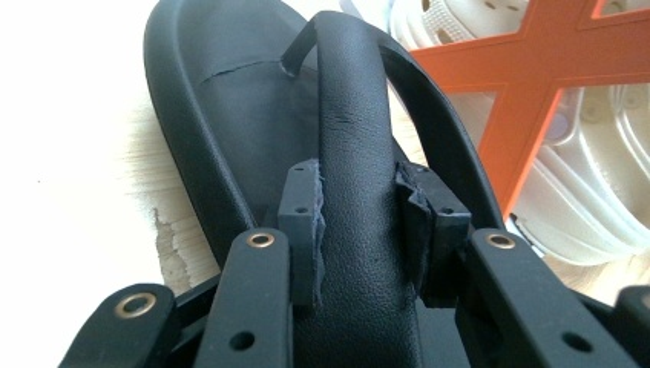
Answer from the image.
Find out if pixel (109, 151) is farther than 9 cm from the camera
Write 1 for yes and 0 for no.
1
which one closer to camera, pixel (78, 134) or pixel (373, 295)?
pixel (373, 295)
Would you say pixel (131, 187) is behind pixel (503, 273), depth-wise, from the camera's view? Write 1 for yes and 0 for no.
1
